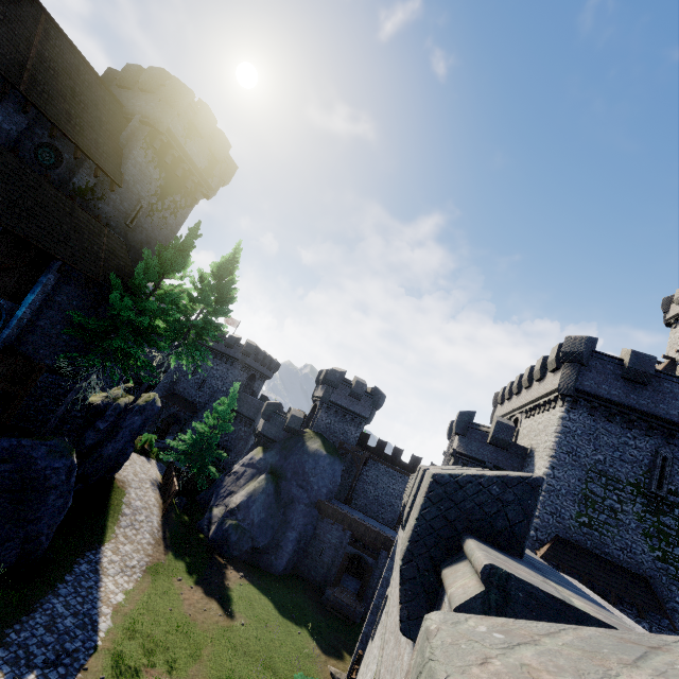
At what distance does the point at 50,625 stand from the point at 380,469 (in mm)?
27243

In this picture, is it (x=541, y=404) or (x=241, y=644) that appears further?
(x=541, y=404)

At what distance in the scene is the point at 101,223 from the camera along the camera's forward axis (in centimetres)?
2005

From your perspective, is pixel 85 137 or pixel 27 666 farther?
pixel 85 137

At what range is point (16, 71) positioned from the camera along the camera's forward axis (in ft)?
51.9

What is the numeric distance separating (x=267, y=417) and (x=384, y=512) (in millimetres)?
15322

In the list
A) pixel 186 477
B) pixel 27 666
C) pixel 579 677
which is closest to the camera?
pixel 579 677

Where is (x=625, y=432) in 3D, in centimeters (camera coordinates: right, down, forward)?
(1692, 549, 2009)

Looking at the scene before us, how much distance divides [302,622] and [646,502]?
21629 mm

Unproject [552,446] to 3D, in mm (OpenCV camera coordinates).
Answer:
(13089, 6561, 20891)

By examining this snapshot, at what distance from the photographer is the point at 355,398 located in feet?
117

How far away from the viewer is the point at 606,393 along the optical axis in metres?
20.6

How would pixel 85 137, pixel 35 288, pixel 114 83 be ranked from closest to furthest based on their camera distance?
pixel 35 288 → pixel 85 137 → pixel 114 83

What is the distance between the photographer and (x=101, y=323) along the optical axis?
18.0 metres

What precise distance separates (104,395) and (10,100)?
16.2 metres

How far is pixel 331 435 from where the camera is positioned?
3531 cm

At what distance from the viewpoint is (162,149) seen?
23.5 metres

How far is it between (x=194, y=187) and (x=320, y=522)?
1158 inches

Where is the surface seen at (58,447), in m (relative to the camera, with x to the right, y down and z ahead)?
(-13.02, 5.00, 15.75)

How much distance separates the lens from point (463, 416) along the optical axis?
91.6ft

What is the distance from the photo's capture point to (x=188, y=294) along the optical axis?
23.5 m

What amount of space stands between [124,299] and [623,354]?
29.3 m
